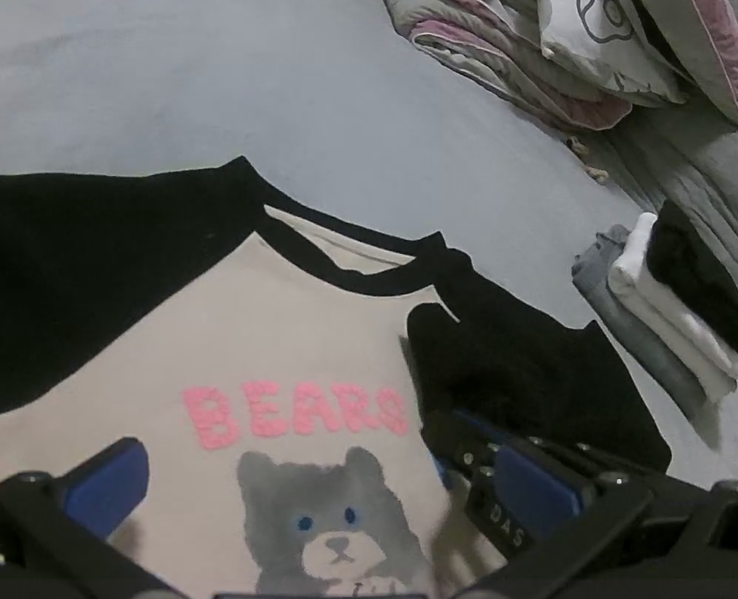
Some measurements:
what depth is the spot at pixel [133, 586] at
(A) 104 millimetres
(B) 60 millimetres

B

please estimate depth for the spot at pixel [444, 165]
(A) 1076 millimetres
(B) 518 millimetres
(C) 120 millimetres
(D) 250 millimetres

B

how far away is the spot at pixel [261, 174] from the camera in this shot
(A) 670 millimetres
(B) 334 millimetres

B

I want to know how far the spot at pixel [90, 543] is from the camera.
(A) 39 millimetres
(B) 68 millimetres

B

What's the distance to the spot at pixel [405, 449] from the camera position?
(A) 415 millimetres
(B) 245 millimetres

B

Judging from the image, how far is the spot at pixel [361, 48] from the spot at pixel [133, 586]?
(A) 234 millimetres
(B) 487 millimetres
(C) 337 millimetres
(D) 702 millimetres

D

